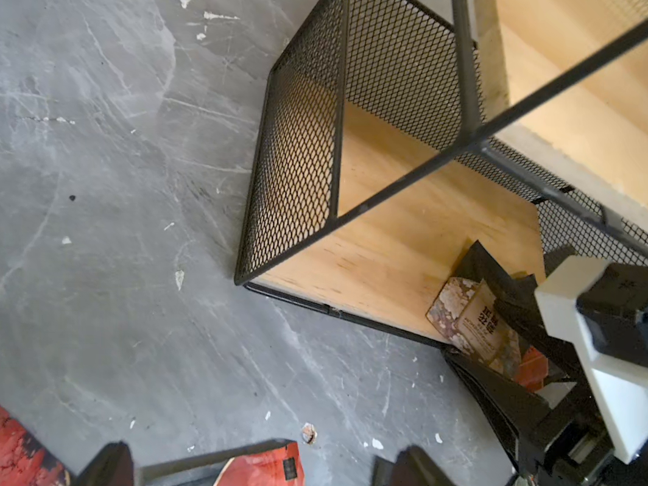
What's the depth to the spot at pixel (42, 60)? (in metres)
around 0.202 metres

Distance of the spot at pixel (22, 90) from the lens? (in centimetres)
around 19.1 centimetres

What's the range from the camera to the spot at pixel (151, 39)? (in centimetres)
around 24.7 centimetres

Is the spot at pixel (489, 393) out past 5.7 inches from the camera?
yes

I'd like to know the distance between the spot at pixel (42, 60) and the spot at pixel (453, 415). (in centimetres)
around 34.1 centimetres

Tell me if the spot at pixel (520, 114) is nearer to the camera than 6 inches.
yes

